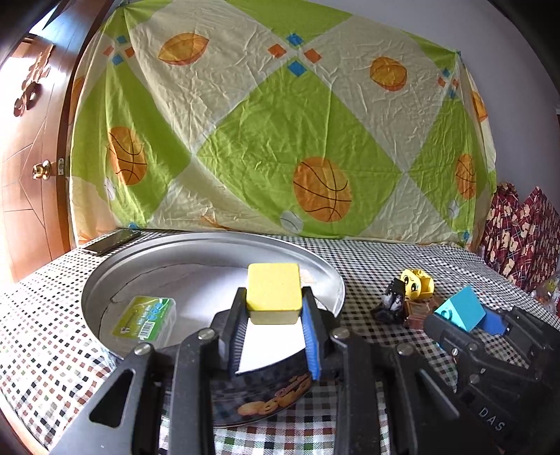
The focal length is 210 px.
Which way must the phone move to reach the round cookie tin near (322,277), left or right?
right
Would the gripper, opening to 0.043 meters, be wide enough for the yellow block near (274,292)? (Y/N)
Y
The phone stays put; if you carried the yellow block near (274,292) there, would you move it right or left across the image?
left
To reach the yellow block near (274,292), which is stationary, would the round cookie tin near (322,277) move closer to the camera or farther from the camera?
closer
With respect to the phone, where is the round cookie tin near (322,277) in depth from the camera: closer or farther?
closer
